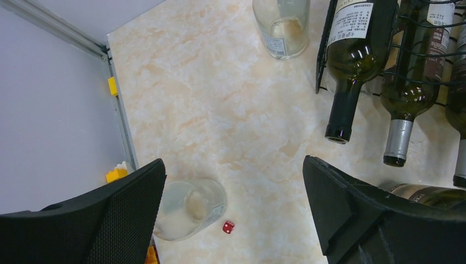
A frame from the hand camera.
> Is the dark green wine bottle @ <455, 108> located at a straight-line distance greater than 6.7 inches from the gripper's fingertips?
Yes.
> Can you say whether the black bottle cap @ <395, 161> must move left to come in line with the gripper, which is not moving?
Yes.
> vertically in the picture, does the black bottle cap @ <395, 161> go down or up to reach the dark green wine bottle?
Up.
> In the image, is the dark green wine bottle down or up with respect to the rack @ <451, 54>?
Down.
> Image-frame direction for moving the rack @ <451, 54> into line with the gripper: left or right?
Left.
